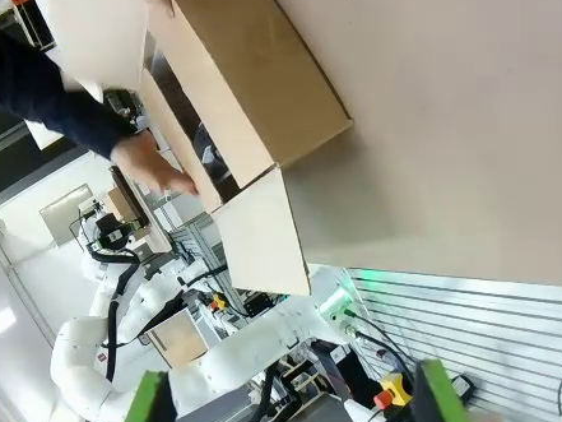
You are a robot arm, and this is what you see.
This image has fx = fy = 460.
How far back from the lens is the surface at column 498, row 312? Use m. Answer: Approximately 0.641 m
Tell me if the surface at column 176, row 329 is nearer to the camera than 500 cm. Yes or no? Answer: Yes
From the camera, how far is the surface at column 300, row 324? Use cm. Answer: Approximately 101.7 cm
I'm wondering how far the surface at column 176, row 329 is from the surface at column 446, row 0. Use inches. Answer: Approximately 132.7 in
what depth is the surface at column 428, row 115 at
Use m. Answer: Approximately 0.379 m
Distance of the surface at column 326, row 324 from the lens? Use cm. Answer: Approximately 102.5 cm
